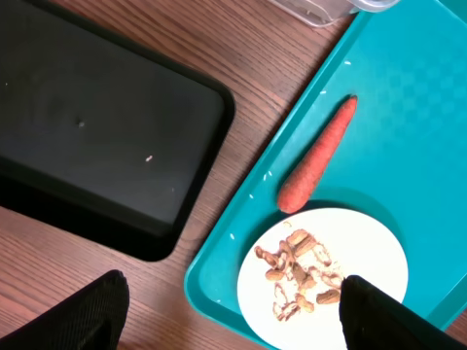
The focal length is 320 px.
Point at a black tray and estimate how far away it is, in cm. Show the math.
Pixel: (77, 126)
Opposite edges: (22, 213), (94, 24)
Size in the image = sqrt((94 - 22)^2 + (213 - 24)^2) = 202 px
Physical size ≈ 19.5 cm
Distance = focal length * physical size / size in the image = 320 * 19.5 / 202 = 30.9 cm
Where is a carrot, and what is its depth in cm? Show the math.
Pixel: (298, 188)
Opposite edges: (282, 211), (356, 100)
Size in the image = sqrt((356 - 282)^2 + (211 - 100)^2) = 133 px
Physical size ≈ 12.8 cm
Distance = focal length * physical size / size in the image = 320 * 12.8 / 133 = 30.8 cm
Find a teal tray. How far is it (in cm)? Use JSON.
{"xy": [436, 168], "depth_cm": 33.2}
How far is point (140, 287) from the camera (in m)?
0.364
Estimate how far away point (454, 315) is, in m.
0.368
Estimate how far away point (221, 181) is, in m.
0.332
